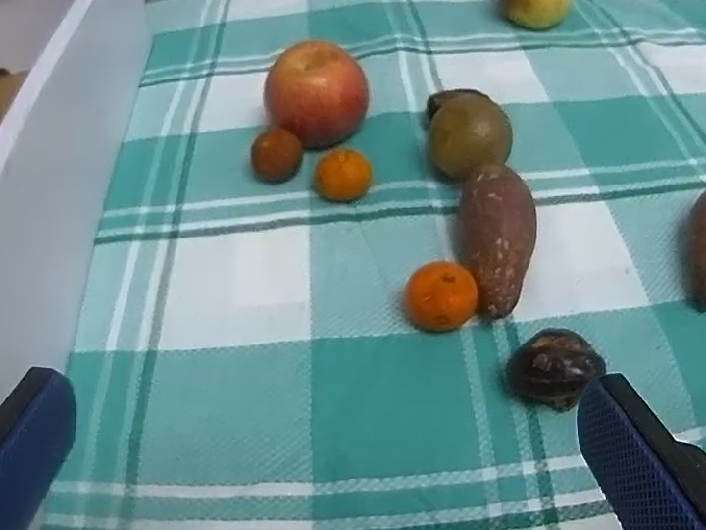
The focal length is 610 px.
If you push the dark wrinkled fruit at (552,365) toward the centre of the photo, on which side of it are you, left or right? right
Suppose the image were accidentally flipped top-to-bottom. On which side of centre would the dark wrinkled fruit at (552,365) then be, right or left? right
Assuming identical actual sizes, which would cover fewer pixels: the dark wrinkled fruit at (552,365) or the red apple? the red apple
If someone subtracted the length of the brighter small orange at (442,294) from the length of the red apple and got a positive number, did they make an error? no
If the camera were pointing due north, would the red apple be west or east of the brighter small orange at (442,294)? west
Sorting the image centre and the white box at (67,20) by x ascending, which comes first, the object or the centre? the object
